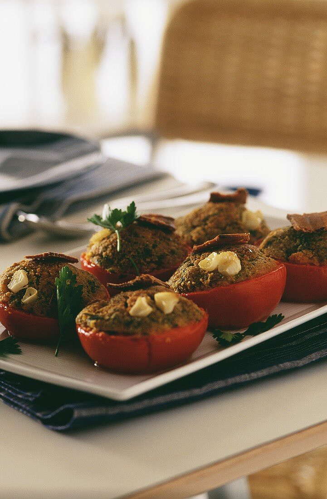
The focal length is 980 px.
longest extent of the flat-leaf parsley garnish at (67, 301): 5.3cm
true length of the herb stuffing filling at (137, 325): 7.2cm
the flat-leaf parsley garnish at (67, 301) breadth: 1.5cm
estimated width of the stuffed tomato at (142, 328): 7.2cm
